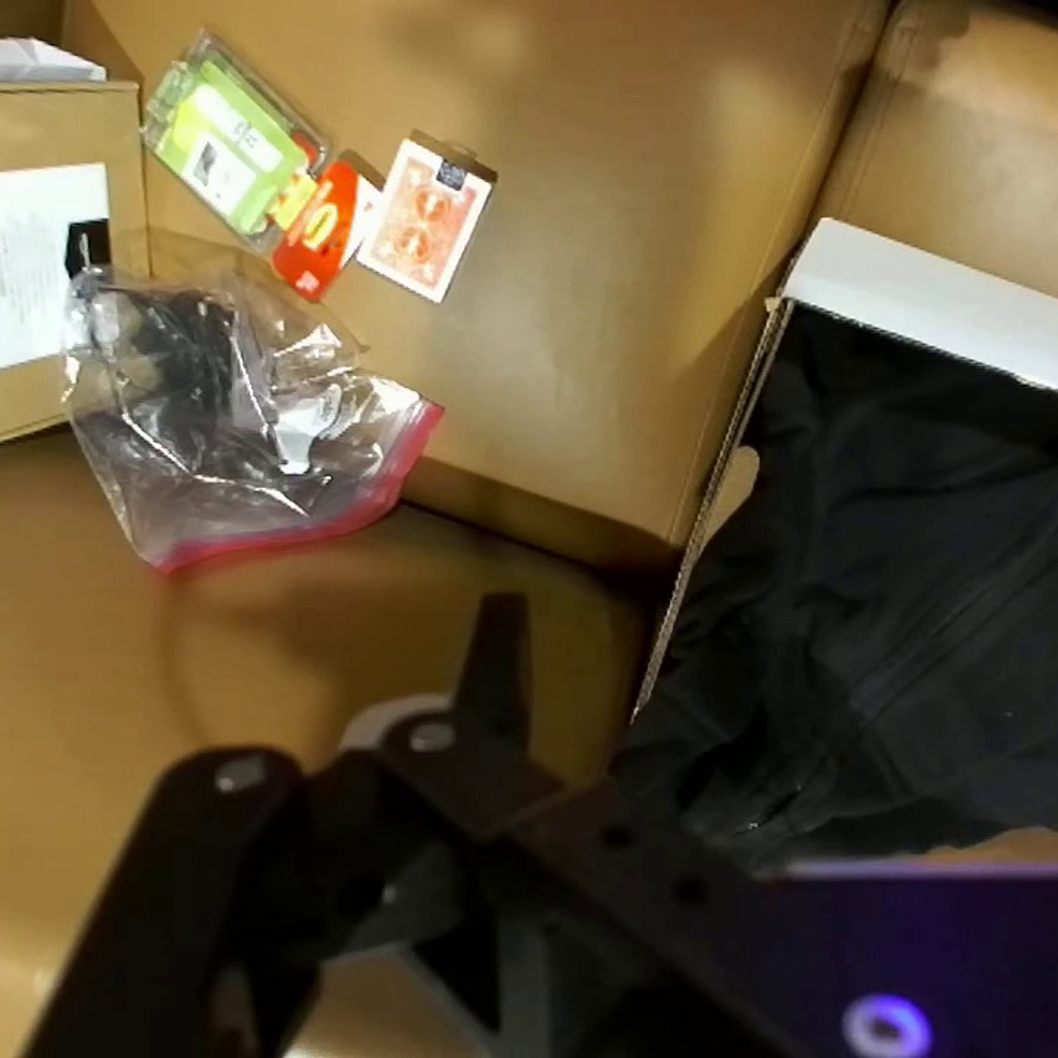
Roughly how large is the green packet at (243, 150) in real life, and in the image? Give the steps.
Real size ≈ 11.7 cm
Endpoints: (163, 76), (287, 192)
Size in the image = √((287 − 163)² + (192 − 76)²) = 170 px
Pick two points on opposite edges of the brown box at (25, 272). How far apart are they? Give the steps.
Real size ≈ 24.3 cm
Endpoints: (11, 84), (38, 430)
Size in the image = √((38 − 11)² + (430 − 84)²) = 347 px
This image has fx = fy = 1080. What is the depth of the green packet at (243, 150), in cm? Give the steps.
Distance = focal length × real size / size in the image = 1080 × 11.7 / 170 = 74.3 cm
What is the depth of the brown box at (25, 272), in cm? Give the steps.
Distance = focal length × real size / size in the image = 1080 × 24.3 / 347 = 75.6 cm
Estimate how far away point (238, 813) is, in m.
0.10
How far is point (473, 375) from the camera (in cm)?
83.9
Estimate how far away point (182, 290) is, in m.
0.80
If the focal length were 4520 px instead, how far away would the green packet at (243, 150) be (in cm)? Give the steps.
Distance = focal length × real size / size in the image = 4520 × 11.7 / 170 = 311.1 cm
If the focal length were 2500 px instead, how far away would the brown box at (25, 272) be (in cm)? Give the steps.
Distance = focal length × real size / size in the image = 2500 × 24.3 / 347 = 175.1 cm
